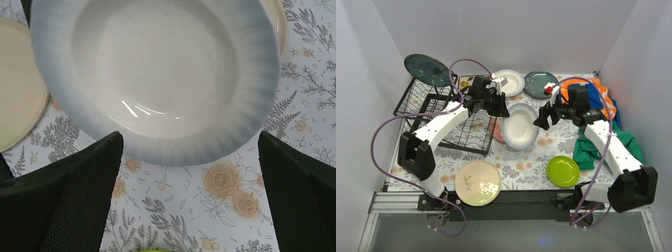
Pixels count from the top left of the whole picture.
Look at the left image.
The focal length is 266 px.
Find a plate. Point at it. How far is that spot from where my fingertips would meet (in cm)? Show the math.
Where the fingertips would meet: at (189, 136), depth ≈ 14.9 cm
Plate: at (155, 46), depth ≈ 22.4 cm
Forward = object depth - fingertip depth = 22.4 - 14.9 = 7.5 cm
Right of the fingertips ≈ -3.0 cm
Down from the fingertips ≈ -6.7 cm
Total distance = √(forward² + right² + down²) = √(7.5² + (-3.0)² + (-6.7)²) = 10.5 cm
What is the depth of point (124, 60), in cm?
23.6
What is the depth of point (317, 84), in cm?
33.8
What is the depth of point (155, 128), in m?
0.258
